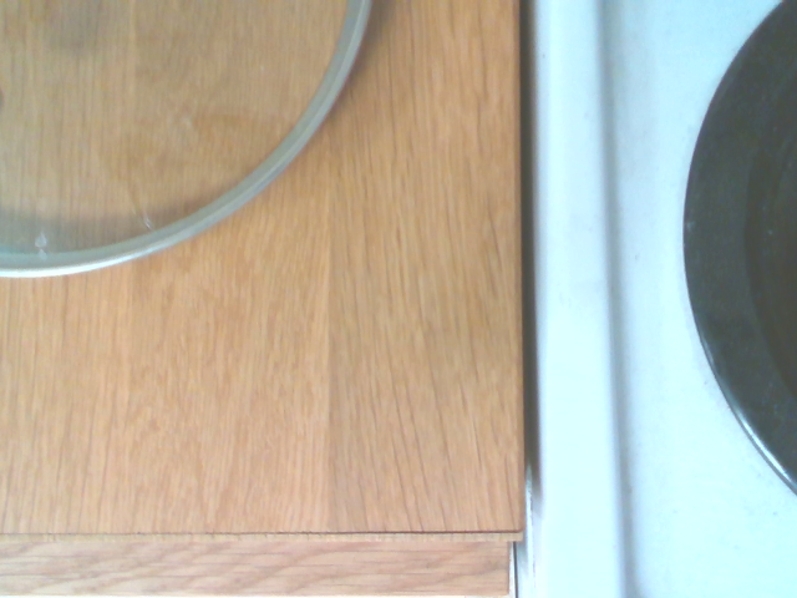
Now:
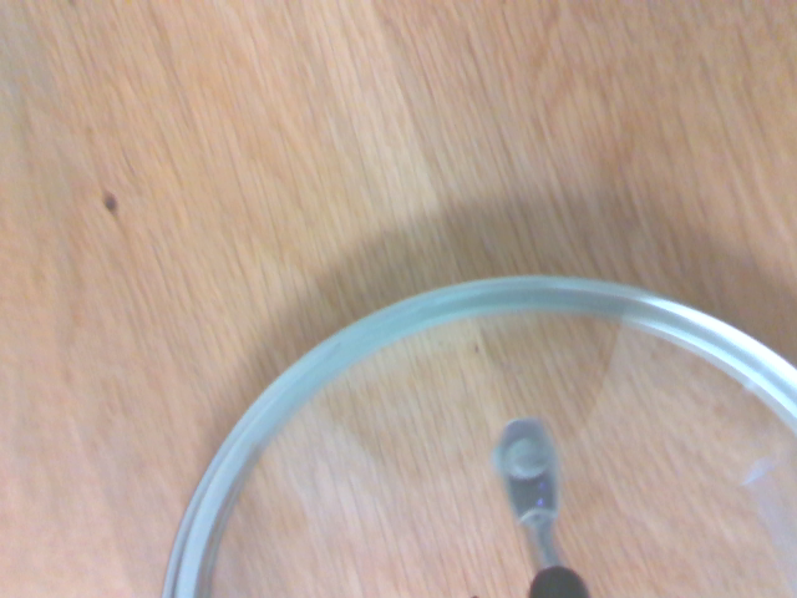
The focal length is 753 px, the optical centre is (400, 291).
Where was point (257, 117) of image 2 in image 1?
out of view
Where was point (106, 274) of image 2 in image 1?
out of view
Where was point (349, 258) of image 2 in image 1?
out of view
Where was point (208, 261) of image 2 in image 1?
out of view
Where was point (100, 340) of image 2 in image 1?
out of view
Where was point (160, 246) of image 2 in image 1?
out of view
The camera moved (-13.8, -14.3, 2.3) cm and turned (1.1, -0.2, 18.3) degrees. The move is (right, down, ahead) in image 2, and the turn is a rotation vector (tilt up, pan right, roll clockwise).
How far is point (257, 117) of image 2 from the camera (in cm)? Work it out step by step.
Same point in image 1: out of view, so can't triangulate
Depth: about 17.2 cm
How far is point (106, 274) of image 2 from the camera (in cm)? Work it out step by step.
Same point in image 1: out of view, so can't triangulate
Depth: about 17.3 cm
